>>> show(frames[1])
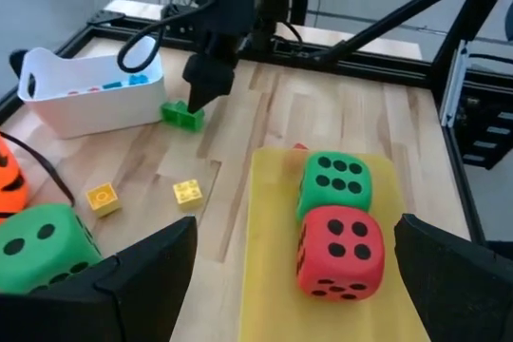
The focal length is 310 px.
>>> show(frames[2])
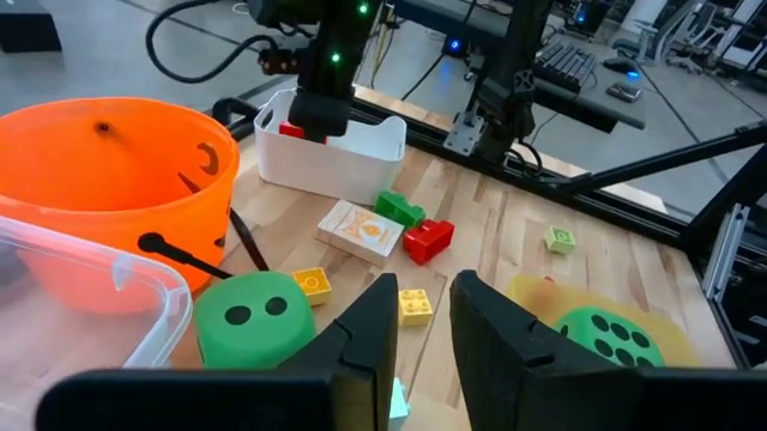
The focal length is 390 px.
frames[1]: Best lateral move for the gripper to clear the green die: right.
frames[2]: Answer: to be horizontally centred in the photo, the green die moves left.
